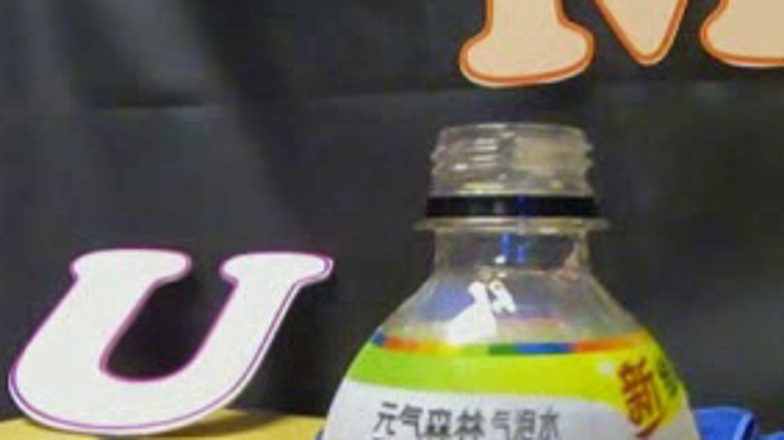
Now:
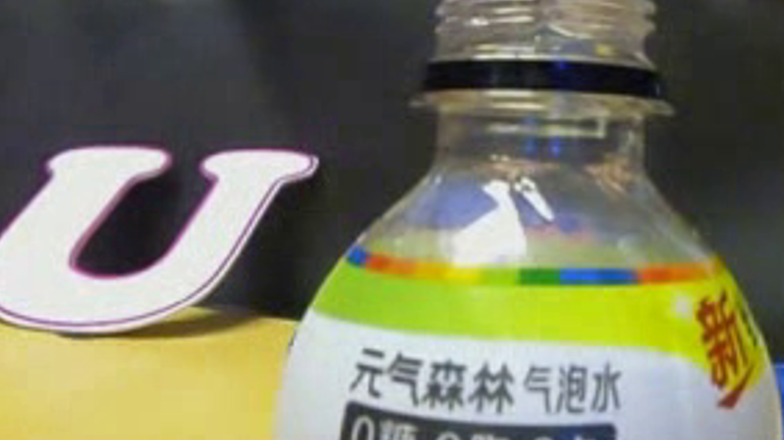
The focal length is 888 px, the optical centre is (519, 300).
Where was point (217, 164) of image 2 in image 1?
[236, 267]
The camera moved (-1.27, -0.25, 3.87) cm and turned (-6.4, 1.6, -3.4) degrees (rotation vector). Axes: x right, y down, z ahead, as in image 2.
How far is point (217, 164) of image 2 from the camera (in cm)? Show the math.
In image 1: (236, 267)
Lens distortion: too large to triangulate
Depth: about 83.5 cm
